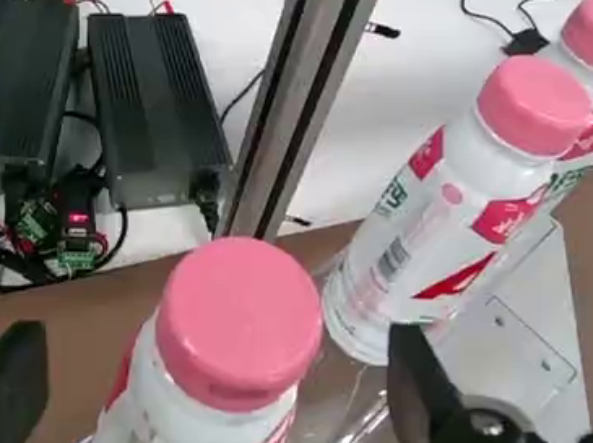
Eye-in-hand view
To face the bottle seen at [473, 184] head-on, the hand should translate 95 mm to the right and 17 mm up.
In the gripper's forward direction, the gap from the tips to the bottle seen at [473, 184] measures 104 mm.
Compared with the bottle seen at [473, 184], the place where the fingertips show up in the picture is lower.
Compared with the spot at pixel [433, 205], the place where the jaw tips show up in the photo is lower.
